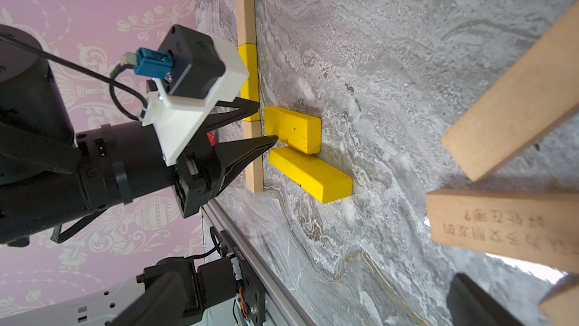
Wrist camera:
Determine the left-right offset of the yellow block @ (x=326, y=183) from the fingertips. Give it in meters. Answer in a sentence. The TCP must translate sideways to align with the yellow block @ (x=326, y=183), by 0.010 m right.
Determine the axial distance between the fingertips and the yellow block @ (x=326, y=183). Give it in meters. Answer in a sentence. Along where the gripper points, the separation between its tips and the yellow block @ (x=326, y=183) is 0.105 m.
